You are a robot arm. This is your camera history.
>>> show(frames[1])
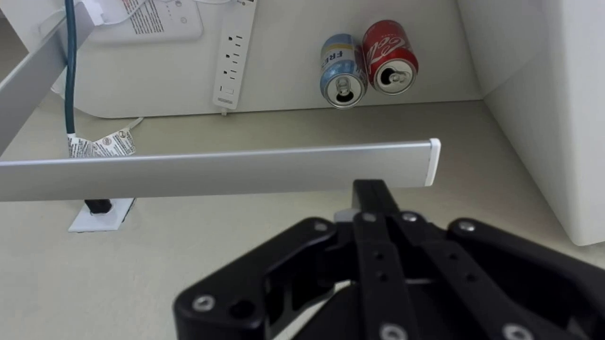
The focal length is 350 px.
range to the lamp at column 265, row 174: 213 millimetres.
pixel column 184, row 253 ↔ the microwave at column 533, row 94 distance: 418 millimetres.
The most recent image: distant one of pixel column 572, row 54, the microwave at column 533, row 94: The microwave at column 533, row 94.
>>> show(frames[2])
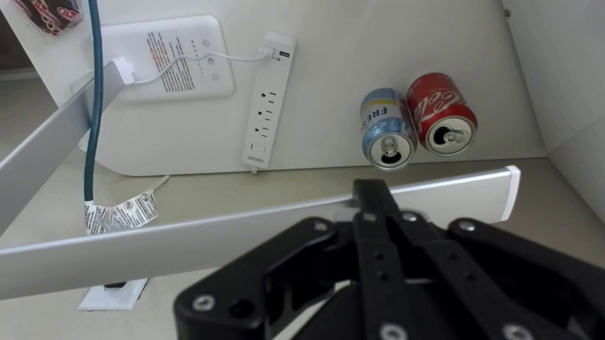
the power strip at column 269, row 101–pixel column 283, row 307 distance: 414 millimetres.
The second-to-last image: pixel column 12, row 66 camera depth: 901 millimetres.
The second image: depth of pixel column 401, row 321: 71 millimetres.
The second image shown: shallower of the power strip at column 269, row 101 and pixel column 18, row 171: Pixel column 18, row 171.
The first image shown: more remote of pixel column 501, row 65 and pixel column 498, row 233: Pixel column 501, row 65.
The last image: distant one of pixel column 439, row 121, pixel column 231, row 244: Pixel column 439, row 121.
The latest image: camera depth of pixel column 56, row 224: 563 millimetres.
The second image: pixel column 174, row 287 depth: 433 millimetres.
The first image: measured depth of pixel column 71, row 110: 422 millimetres.
